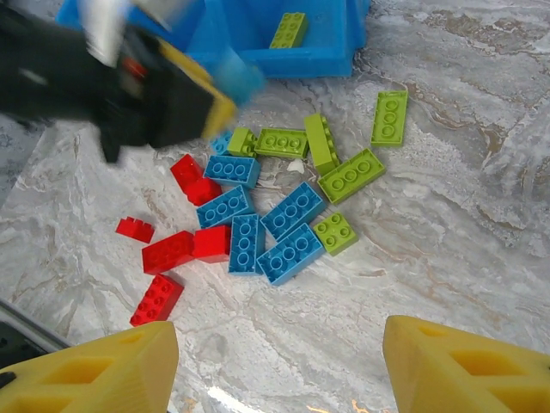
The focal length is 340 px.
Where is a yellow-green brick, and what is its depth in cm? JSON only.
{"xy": [290, 29], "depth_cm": 43.8}
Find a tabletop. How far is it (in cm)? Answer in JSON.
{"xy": [446, 215], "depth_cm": 31.2}
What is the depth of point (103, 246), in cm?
46.3
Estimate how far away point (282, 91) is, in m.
0.438
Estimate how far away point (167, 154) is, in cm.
47.8
